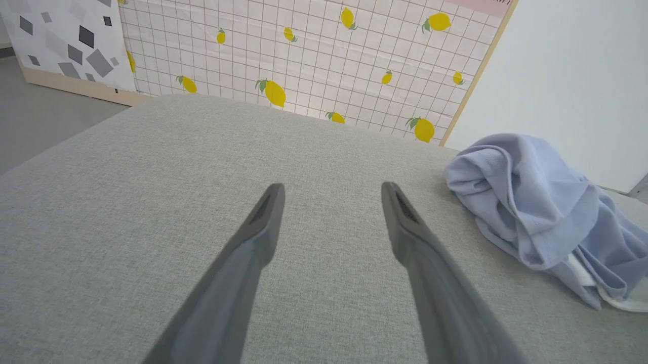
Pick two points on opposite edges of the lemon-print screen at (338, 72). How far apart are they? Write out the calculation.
Real size: about 127.9 cm
Opposite edges: (136, 72), (482, 72)
Size in the image = 482 - 136 = 346 px
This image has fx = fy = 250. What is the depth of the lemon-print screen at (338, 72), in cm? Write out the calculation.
Distance from the camera = focal length * real size / size in the image = 250 * 127.9 / 346 = 92.4 cm
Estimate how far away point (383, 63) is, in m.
0.839
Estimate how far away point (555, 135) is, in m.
1.081
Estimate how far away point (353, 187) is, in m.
0.285
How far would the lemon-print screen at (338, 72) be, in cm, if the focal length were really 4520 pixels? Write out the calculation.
Distance from the camera = focal length * real size / size in the image = 4520 * 127.9 / 346 = 1670.8 cm
